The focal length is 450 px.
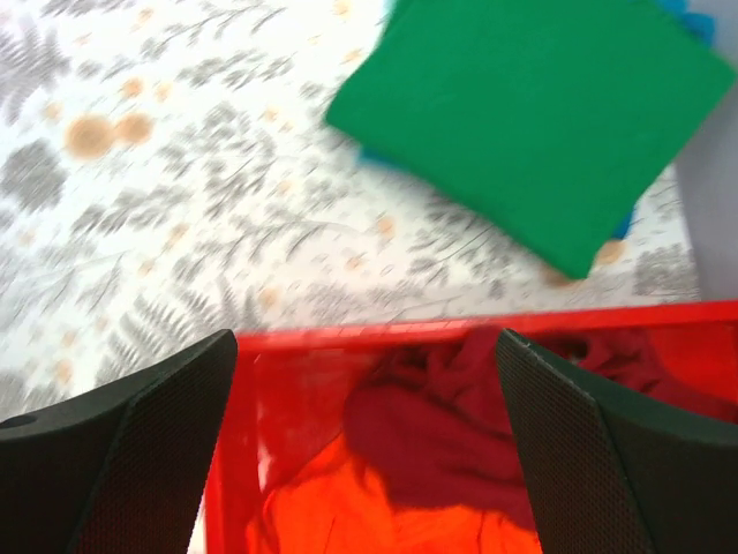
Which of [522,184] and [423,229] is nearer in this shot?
[522,184]

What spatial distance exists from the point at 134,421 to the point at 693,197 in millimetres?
464

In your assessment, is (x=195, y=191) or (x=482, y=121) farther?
(x=195, y=191)

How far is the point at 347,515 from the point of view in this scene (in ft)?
1.039

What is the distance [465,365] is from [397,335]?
0.048m

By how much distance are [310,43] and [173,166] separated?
0.538 feet

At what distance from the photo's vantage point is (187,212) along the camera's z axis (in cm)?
38.9

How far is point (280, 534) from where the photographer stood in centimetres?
33.1

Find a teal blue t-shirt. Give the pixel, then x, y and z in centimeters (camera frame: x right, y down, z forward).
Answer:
(692,23), at (25.4, -20.3, 35.3)

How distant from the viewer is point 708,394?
1.162ft

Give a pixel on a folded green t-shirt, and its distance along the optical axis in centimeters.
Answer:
[542,115], 33.8 centimeters

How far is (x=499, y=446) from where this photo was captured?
0.304 meters

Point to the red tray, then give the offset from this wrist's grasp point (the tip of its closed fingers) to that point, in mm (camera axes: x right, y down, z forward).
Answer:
[461, 332], offset (62, 14, 149)

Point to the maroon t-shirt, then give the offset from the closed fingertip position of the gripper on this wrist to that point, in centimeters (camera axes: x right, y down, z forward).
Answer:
(461,428), offset (6.4, 8.1, 15.9)

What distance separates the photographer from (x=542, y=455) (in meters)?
0.110

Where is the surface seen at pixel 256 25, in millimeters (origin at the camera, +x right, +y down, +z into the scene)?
(-102, -230, 404)

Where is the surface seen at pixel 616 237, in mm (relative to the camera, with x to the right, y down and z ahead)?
(206, -37, 375)

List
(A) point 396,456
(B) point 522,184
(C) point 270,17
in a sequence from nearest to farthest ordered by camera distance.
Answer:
1. (A) point 396,456
2. (B) point 522,184
3. (C) point 270,17

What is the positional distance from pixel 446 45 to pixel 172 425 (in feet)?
1.118

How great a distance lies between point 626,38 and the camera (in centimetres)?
34.4

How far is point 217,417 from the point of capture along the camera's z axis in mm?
130
